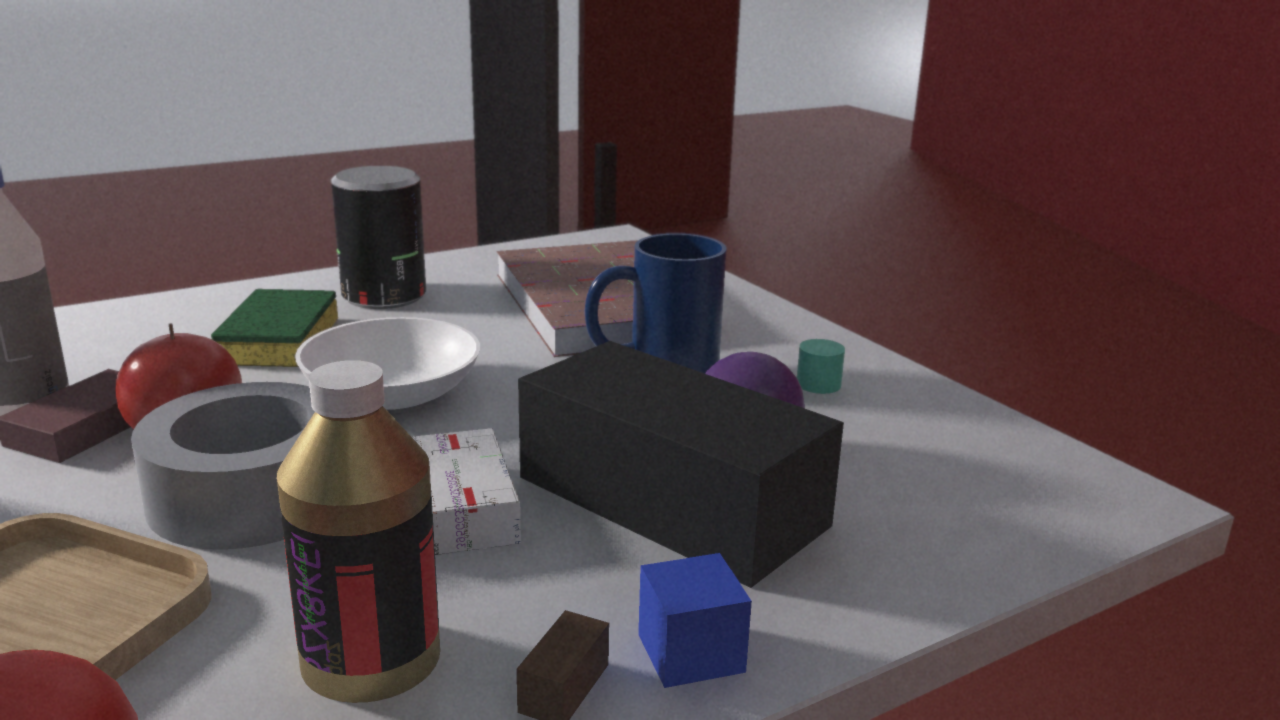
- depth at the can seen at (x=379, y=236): 90.3 cm
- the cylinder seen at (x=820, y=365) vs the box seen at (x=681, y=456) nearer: the box
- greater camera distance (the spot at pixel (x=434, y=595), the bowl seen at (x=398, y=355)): the bowl seen at (x=398, y=355)
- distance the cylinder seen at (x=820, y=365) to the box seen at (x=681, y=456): 24.6 cm
